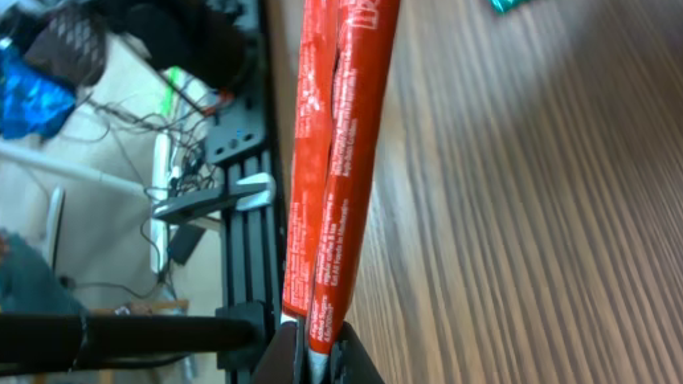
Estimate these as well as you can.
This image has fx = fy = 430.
Please report how much more distance separates the camera from point column 24, row 5 than from point column 12, row 244. [cm] Answer in JSON.

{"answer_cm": 157.7}

Please report how much more distance separates the camera from point column 17, row 135 than from point column 601, row 186. [cm] Answer in JSON.

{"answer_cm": 196.7}

Please report how much more distance separates the camera from point column 242, row 41 than from point column 441, row 117. [cm] Answer in JSON.

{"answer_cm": 6.1}

Find the depth of point column 471, row 39. [cm] Answer in JSON.

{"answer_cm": 31.6}

